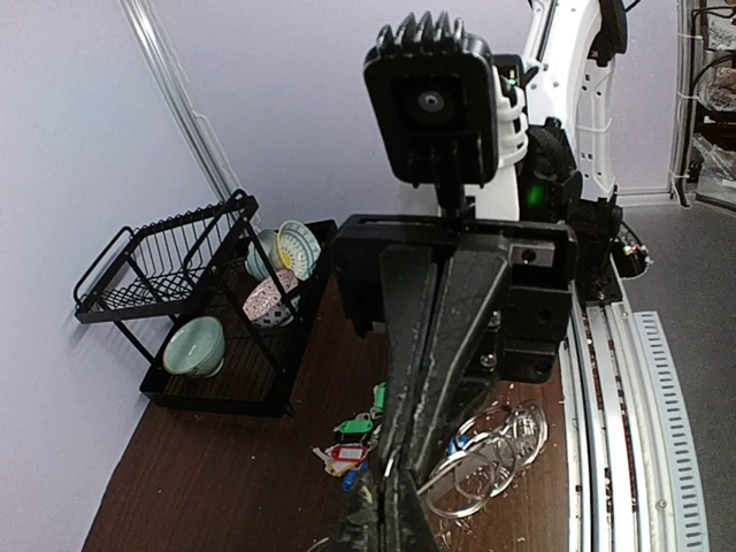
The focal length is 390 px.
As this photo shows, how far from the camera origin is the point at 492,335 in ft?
0.442

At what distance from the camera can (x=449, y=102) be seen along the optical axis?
9.8cm

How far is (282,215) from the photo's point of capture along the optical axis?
0.927 meters

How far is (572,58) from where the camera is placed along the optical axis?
0.250 metres

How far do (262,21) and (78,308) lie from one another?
599 millimetres

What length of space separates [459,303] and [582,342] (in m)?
0.444

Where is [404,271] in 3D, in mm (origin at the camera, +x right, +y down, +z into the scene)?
(8, -6, 133)

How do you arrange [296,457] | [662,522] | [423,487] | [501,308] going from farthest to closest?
[296,457]
[662,522]
[501,308]
[423,487]

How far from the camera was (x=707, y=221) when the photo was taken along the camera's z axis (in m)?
0.551

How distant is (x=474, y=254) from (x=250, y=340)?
592 mm

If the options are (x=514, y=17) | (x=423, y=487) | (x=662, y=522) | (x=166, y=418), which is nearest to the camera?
(x=423, y=487)

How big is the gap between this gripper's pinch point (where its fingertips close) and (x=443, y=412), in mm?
27

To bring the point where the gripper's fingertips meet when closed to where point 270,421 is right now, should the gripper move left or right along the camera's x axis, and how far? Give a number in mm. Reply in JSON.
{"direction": "left", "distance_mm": 161}

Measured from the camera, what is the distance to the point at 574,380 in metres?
0.450

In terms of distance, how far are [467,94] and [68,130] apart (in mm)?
720

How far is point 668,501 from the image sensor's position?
29.1 centimetres

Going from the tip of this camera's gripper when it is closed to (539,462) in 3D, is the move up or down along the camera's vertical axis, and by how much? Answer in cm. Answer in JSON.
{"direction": "down", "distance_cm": 14.6}

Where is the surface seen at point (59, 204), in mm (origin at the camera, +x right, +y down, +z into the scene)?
(-531, -139, 480)

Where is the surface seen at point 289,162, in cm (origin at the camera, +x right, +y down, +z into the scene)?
(-20.1, -27.8, 81.5)

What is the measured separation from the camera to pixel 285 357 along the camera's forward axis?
1.740 ft

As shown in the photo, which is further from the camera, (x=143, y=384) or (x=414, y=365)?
(x=143, y=384)

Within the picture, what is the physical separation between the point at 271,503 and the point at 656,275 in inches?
25.92

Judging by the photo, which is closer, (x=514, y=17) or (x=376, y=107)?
(x=376, y=107)

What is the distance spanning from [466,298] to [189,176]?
84.6cm

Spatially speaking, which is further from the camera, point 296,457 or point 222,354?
point 222,354

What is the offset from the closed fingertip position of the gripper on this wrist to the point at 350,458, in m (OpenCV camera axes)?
(-0.038, 0.160, 0.357)

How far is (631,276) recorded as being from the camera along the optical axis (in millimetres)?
529
